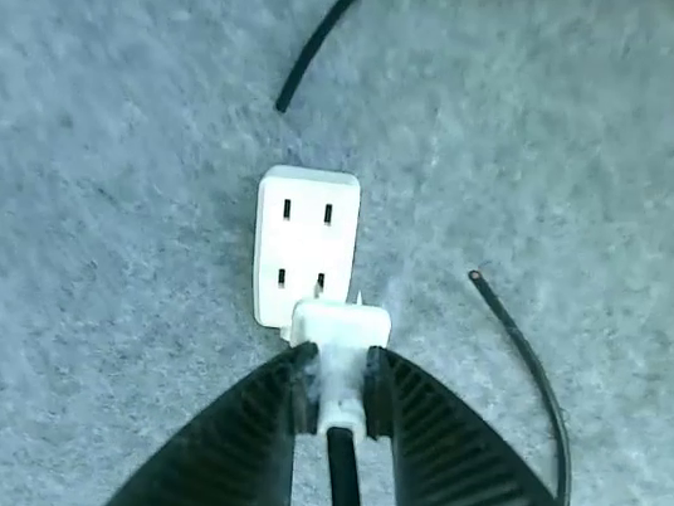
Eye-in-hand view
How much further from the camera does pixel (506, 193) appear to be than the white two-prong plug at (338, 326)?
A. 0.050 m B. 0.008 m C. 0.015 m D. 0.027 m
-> A. 0.050 m
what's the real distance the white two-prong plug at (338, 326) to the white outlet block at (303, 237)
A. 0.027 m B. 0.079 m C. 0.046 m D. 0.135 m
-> C. 0.046 m
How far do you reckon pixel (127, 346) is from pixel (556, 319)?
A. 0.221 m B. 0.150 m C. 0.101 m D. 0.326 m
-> B. 0.150 m
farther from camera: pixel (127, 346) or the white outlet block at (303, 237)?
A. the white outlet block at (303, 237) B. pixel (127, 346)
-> B. pixel (127, 346)
